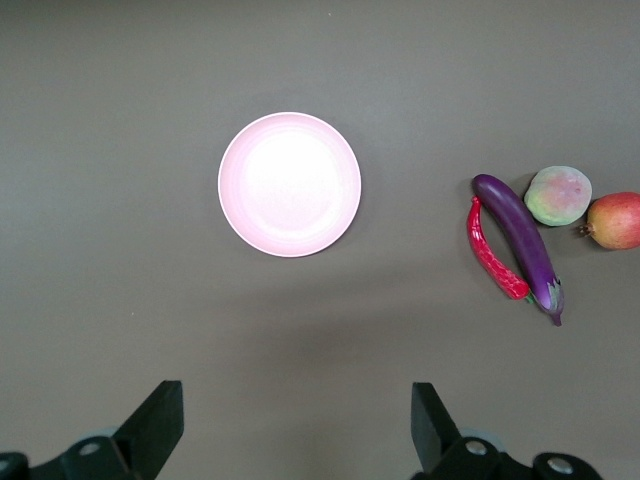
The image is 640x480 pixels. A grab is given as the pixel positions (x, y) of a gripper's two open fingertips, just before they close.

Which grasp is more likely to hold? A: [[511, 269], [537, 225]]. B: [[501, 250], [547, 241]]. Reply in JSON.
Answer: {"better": "B", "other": "too_narrow"}

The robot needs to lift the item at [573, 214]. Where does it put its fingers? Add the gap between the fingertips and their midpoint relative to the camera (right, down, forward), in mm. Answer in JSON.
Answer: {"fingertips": [[499, 248], [550, 247]], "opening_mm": 72, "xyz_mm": [286, 5, 547]}

